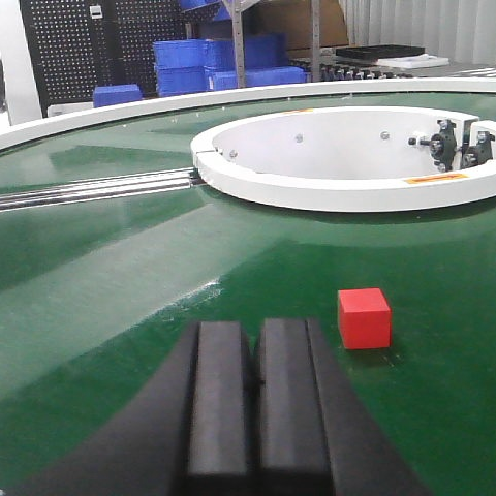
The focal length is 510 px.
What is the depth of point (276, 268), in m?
0.55
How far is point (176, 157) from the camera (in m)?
1.05
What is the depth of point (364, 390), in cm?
36.3
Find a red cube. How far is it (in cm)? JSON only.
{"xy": [364, 316], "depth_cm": 39.4}
